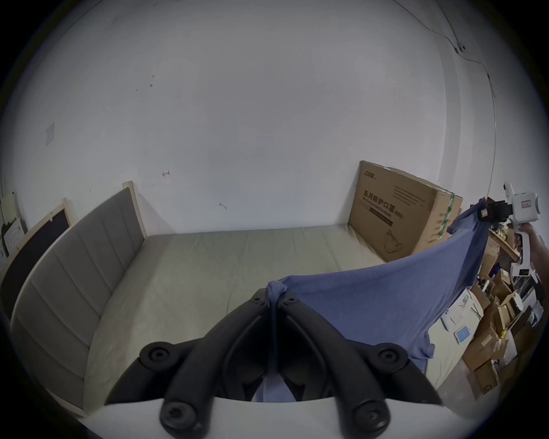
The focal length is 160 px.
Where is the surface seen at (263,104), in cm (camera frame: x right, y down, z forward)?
(-6.0, -62.5, 73.4)

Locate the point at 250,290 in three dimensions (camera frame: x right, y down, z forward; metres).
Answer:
(-0.098, 0.288, 0.617)

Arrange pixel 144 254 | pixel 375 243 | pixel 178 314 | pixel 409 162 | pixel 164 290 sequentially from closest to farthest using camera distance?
pixel 178 314
pixel 164 290
pixel 144 254
pixel 375 243
pixel 409 162

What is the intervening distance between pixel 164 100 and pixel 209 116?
297 mm

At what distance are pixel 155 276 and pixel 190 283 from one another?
0.20 meters

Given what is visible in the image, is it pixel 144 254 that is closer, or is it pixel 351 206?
pixel 144 254

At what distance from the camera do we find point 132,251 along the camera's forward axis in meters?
0.70

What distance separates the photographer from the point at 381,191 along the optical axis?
2.788 feet

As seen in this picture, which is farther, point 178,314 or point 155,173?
point 155,173

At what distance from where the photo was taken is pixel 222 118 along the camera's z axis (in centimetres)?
72.6

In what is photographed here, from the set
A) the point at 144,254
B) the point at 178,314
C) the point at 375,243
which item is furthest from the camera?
the point at 375,243

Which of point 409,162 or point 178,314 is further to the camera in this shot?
point 409,162

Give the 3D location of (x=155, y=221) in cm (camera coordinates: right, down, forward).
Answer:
(-79.1, 1.2, 89.2)

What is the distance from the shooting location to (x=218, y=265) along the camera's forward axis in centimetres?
73.6

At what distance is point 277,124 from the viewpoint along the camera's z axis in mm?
800

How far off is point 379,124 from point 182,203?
1.46 m

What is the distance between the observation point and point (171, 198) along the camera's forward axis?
857 mm

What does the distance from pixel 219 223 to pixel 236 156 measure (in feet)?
1.42

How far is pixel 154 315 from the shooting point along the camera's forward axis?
17.23 inches

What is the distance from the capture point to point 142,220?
862mm

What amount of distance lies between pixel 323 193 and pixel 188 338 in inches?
42.39

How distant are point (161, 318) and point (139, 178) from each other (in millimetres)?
803

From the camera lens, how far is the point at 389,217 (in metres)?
0.80
